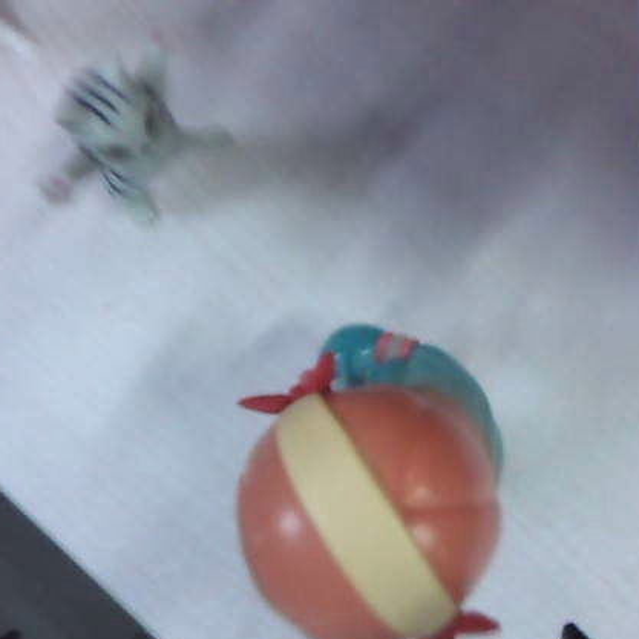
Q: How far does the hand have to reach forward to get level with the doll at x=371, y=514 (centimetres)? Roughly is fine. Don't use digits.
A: One centimetre.
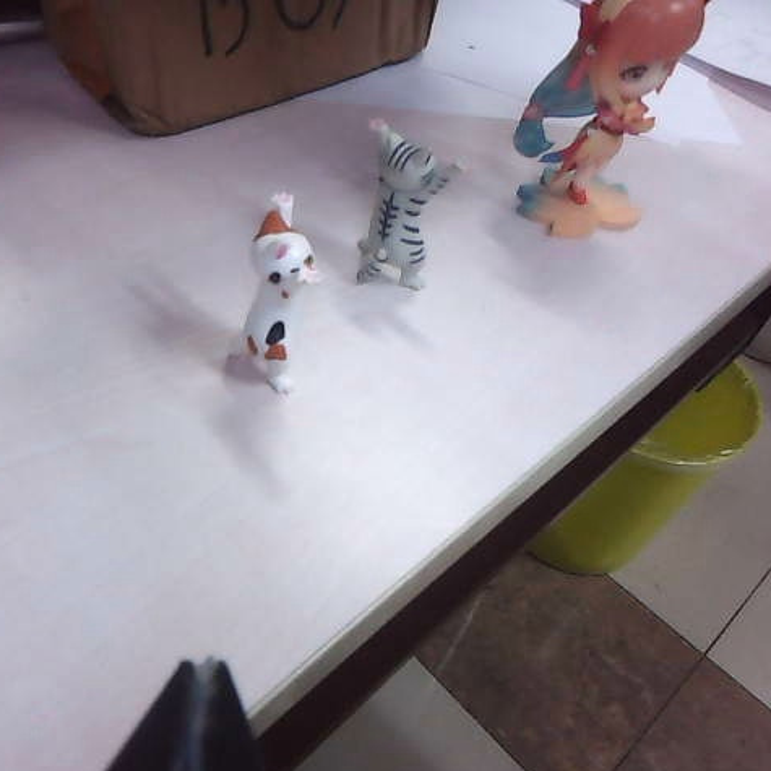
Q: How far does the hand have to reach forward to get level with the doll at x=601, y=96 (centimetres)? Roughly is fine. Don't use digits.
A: Twenty-three centimetres.
